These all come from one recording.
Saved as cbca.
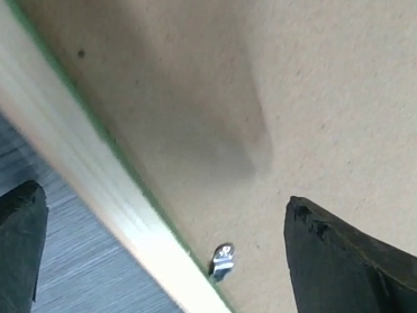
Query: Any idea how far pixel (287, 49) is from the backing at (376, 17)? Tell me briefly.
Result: From pixel (287, 49) to the backing at (376, 17) it is 0.028 m.
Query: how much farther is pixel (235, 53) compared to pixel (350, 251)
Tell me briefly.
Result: Depth-wise, pixel (235, 53) exceeds pixel (350, 251) by 0.039 m.
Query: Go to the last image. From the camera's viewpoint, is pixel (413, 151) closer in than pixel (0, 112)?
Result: No.
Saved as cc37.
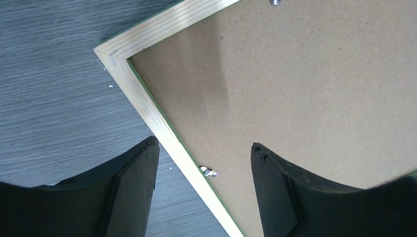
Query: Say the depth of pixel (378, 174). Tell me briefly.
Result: From the viewpoint of this photo, pixel (378, 174) is 0.300 m away.
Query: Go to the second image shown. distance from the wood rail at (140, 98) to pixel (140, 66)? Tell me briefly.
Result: The distance of the wood rail at (140, 98) from pixel (140, 66) is about 0.024 m.
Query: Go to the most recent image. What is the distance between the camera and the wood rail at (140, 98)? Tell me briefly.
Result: The range from the camera to the wood rail at (140, 98) is 0.169 m.
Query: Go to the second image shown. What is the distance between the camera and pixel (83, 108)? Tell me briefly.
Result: Pixel (83, 108) lies at roughly 0.177 m from the camera.
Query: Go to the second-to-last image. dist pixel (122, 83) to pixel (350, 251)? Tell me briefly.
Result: In the real scene, pixel (122, 83) and pixel (350, 251) are separated by 0.072 m, point to point.
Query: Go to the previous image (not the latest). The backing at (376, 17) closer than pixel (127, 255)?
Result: Yes.
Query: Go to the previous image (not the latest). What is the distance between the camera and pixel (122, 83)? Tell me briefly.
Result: In camera coordinates, pixel (122, 83) has a depth of 0.131 m.
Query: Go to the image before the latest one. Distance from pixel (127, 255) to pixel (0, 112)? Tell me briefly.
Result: Pixel (0, 112) and pixel (127, 255) are 0.084 m apart.
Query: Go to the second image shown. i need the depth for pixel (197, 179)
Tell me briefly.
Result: Measured from the camera, pixel (197, 179) is 0.224 m away.
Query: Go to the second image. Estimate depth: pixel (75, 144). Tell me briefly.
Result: Along the camera's viewing axis, pixel (75, 144) is 0.192 m out.
